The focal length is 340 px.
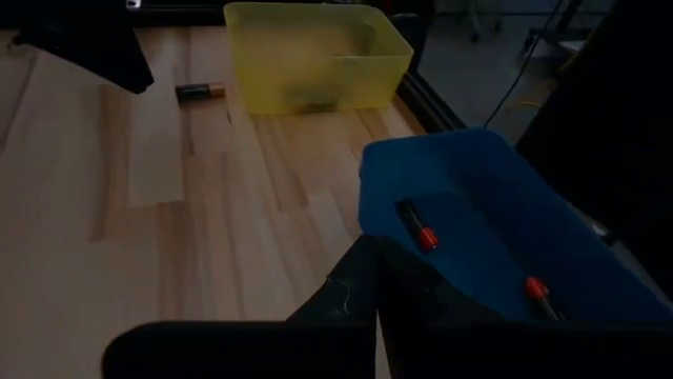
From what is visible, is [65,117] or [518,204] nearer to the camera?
[518,204]

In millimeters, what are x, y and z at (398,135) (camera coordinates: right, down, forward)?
(63, -60, 363)

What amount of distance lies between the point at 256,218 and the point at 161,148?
0.381ft

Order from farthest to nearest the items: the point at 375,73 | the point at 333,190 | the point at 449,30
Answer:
1. the point at 449,30
2. the point at 375,73
3. the point at 333,190

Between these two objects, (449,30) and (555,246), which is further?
(449,30)

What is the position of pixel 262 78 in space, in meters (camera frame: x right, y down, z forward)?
(-0.073, -0.108, 0.324)

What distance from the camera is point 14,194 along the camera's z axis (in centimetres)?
25.2

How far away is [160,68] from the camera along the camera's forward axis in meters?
0.383

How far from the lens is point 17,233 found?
0.763 feet

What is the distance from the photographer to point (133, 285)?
0.722 feet

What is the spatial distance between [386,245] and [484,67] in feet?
8.368

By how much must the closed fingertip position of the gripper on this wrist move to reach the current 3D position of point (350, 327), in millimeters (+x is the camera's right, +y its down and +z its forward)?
(-9, -5, -75)

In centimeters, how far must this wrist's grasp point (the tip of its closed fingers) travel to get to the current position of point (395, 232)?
16.8

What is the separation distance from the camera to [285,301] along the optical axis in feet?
0.748

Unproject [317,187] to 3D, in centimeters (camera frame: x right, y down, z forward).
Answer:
(-1.9, -0.3, 29.9)

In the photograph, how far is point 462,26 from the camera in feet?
8.959

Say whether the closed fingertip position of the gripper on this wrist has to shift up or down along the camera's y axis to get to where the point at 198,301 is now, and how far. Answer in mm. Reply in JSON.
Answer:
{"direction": "down", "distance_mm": 53}

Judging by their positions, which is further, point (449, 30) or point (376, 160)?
point (449, 30)

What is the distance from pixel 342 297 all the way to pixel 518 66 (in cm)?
279.1

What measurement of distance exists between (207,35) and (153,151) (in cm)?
22.6

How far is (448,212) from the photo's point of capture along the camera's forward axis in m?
0.300

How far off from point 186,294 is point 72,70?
303 millimetres

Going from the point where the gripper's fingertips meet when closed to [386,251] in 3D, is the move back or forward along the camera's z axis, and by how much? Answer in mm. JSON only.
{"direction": "back", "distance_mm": 18}

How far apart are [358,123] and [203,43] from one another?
235mm

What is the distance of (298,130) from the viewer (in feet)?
1.134

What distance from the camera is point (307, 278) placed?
24.1cm

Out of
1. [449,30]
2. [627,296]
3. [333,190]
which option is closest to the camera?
[627,296]
